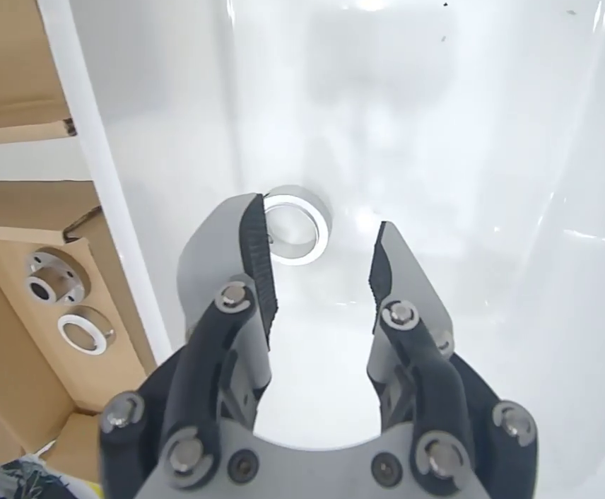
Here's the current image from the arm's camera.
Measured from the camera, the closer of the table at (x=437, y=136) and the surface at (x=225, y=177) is the table at (x=437, y=136).
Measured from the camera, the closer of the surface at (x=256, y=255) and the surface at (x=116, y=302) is the surface at (x=256, y=255).
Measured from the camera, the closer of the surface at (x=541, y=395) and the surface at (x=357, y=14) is the surface at (x=357, y=14).
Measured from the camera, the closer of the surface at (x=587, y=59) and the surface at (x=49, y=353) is the surface at (x=587, y=59).
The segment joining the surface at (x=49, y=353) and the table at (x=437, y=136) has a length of 438 millimeters.
